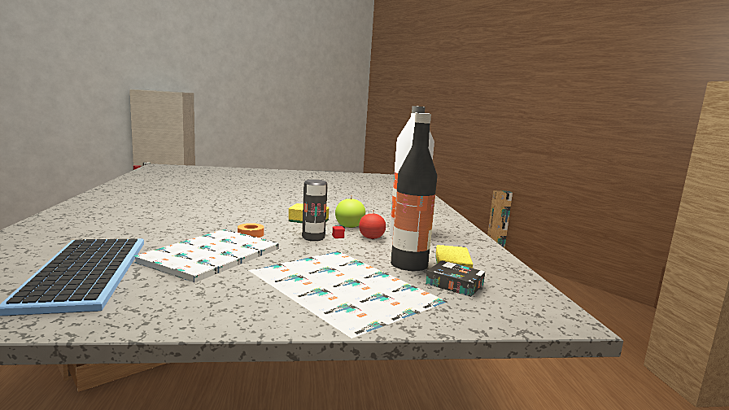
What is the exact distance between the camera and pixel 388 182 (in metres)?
1.833

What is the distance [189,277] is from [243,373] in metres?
1.305

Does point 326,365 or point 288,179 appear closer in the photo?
point 288,179

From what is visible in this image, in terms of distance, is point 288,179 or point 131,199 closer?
point 131,199

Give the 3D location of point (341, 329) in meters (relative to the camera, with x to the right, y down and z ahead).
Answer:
(-0.033, 0.177, 0.656)

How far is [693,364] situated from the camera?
1.921 metres

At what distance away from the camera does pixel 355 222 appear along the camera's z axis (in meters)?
1.139

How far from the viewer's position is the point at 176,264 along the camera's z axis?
32.10 inches

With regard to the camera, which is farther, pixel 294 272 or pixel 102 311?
pixel 294 272

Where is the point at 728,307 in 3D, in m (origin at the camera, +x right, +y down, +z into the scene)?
(1.428, 0.401, 1.806)

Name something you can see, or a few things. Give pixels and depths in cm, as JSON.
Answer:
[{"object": "keyboard", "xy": [75, 278], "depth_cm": 72.3}, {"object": "can", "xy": [314, 210], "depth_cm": 101.9}, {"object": "box", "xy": [456, 278], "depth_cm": 80.4}]

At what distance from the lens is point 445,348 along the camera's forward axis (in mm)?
645

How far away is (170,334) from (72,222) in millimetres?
624

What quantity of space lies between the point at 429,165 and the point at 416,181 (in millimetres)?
40

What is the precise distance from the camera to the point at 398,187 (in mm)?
888

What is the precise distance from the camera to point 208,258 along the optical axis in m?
0.857

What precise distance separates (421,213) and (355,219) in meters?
0.292

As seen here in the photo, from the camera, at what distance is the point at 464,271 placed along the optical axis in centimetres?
83.8
